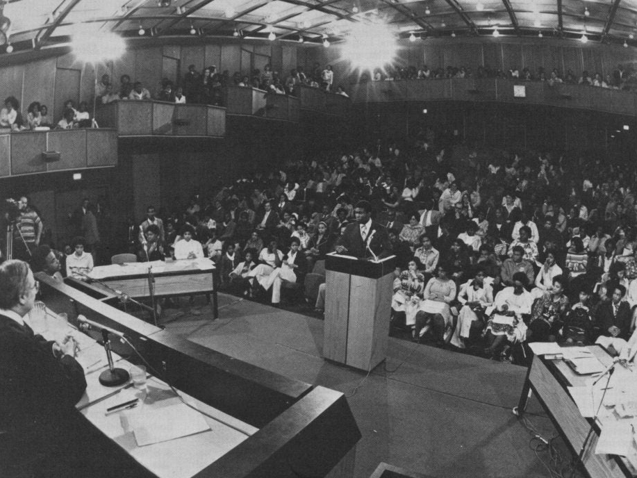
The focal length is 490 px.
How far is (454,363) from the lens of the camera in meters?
4.74

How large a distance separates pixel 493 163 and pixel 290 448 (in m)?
13.3

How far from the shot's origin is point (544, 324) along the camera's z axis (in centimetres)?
509

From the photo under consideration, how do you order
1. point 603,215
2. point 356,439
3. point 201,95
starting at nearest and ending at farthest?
point 356,439
point 603,215
point 201,95

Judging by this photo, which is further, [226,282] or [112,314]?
[226,282]

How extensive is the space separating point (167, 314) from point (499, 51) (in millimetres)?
14749

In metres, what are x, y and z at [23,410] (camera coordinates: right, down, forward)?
(-1.27, 0.74, 2.15)

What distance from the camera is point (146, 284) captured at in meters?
5.87

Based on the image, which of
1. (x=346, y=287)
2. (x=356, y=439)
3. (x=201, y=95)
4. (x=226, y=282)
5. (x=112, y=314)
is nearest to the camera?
(x=356, y=439)

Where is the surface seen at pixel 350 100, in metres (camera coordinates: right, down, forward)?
(1.05, -4.52, 16.09)

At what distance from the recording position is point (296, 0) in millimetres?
11503

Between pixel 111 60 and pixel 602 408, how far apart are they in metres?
12.0

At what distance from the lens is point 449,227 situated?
834 centimetres

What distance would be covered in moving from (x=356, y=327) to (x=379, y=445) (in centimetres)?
118

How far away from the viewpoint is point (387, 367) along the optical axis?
461cm

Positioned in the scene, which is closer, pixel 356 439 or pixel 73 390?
pixel 356 439

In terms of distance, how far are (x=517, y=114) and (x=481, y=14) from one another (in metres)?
4.32

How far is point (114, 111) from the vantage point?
9.88m

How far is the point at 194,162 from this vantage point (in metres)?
14.0

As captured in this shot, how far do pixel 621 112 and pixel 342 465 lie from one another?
16283 millimetres

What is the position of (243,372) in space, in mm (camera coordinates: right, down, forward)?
(-306, 546, 2021)

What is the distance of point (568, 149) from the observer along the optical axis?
1649 cm

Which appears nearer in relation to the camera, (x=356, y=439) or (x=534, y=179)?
(x=356, y=439)
